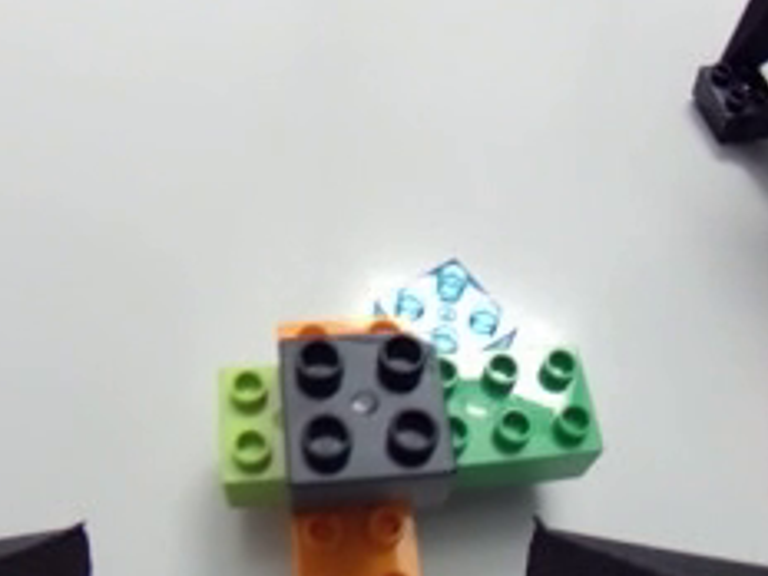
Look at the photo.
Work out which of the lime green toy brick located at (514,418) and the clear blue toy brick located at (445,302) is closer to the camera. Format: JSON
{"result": "lime green toy brick"}
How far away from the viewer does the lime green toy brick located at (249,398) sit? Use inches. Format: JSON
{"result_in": 7.2}
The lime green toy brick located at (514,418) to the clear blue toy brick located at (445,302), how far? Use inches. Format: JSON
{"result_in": 2.0}
